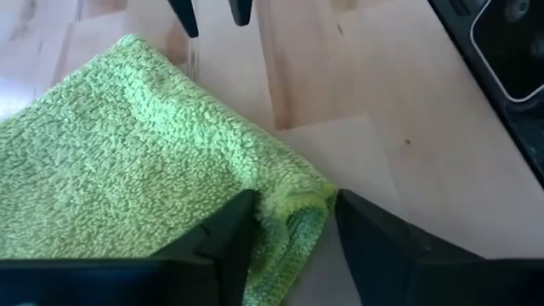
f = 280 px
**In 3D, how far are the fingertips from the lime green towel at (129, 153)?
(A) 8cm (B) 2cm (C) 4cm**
A

